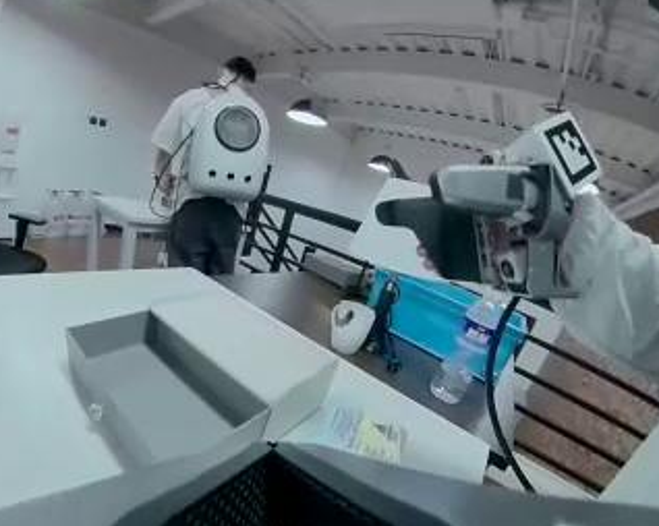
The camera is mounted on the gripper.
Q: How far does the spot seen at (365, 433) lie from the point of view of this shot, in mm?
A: 401
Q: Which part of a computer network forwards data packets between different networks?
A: A router
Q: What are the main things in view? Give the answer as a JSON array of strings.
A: ["person", "white backpack", "open grey box", "blue tray", "plastic bottle", "gripper", "hanging lamps", "black railing", "tables", "chair"]
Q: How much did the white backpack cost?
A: The photo can't tell me what the backpack cost.
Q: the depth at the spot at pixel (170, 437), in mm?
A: 264
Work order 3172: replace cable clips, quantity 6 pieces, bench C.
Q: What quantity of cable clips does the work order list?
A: 6 pieces
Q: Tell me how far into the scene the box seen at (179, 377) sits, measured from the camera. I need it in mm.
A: 355
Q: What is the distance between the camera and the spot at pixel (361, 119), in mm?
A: 5002
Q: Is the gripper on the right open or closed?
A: Can't tell from this angle
